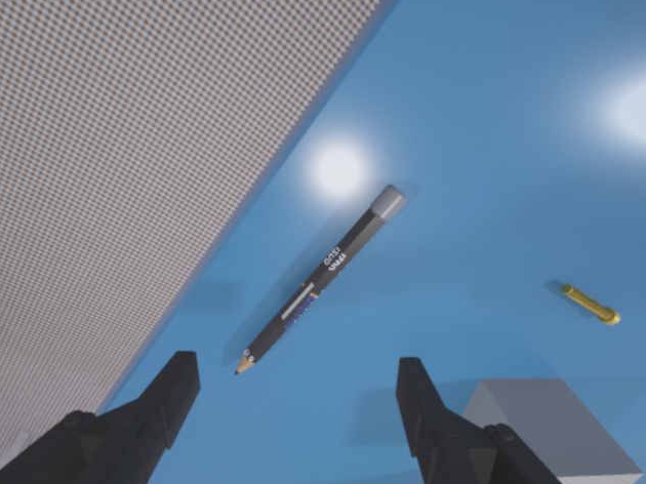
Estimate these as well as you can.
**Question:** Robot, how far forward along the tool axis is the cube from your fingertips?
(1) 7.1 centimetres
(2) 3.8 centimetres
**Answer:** 2

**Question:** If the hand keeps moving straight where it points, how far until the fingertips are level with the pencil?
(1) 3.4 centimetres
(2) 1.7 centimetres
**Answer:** 1

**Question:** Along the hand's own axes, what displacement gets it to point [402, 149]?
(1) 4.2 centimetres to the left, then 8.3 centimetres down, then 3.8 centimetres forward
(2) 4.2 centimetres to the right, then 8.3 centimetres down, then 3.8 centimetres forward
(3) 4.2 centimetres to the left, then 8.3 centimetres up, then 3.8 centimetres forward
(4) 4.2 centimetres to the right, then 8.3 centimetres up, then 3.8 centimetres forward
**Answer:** 4

